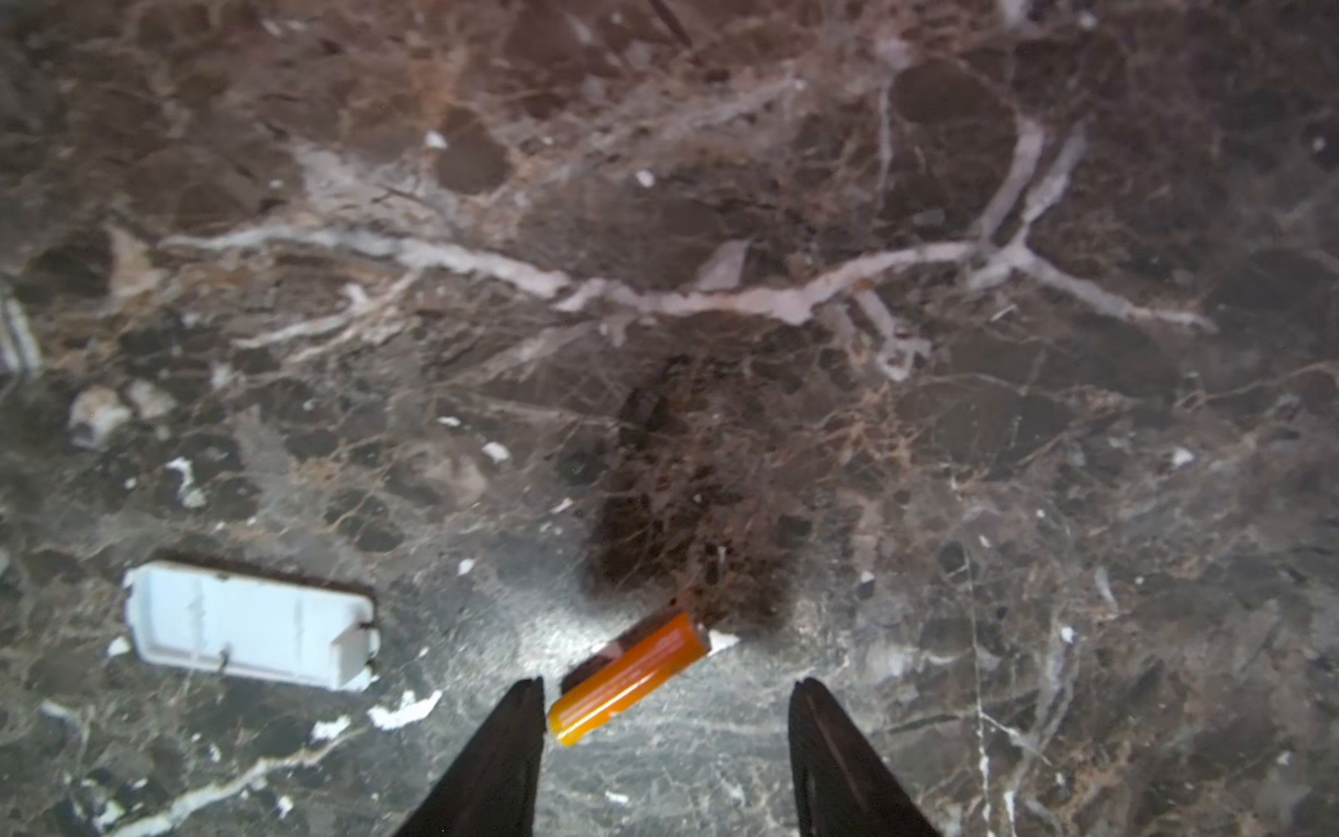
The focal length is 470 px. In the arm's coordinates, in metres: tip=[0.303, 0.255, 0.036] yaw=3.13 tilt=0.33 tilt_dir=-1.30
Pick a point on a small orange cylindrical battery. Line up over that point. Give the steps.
Small orange cylindrical battery: at (671, 649)
Spot straight below the gripper: (664, 658)
Gap right in the picture ≈ 0.002 m
Gap up in the picture ≈ 0.002 m
Picture right, in the arm's axes = (cos(yaw), sin(yaw)) = (cos(3.13), sin(3.13)) = (-1.000, 0.012)
Picture up, in the arm's axes = (-sin(yaw), cos(yaw)) = (-0.012, -1.000)
Move = gap right × picture right + gap up × picture up = 0.002 × (-1.000, 0.012) + 0.002 × (-0.012, -1.000) = (-0.002, -0.002) m
Goal = tip + move = (0.303, 0.255) + (-0.002, -0.002) = (0.301, 0.253) m
Length of the move = √((-0.002)² + (-0.002)²) = 0.003 m
Lined up to begin with (within 0.02 m)? 0.003 < 0.02, so yes
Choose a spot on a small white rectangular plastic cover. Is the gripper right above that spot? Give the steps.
Small white rectangular plastic cover: at (211, 620)
Spot straight below the gripper: (664, 658)
Gap right in the picture ≈ -0.116 m
Gap up in the picture ≈ 0.002 m
Picture right, in the arm's axes = (cos(yaw), sin(yaw)) = (cos(3.13), sin(3.13)) = (-1.000, 0.012)
Picture up, in the arm's axes = (-sin(yaw), cos(yaw)) = (-0.012, -1.000)
Move = gap right × picture right + gap up × picture up = -0.116 × (-1.000, 0.012) + 0.002 × (-0.012, -1.000) = (0.116, -0.003) m
Goal = tip + move = (0.303, 0.255) + (0.116, -0.003) = (0.419, 0.252) m
Length of the move = √(0.116² + (-0.003)²) = 0.116 m
Lined up (within 0.02 m)? 0.116 ≥ 0.02, so no
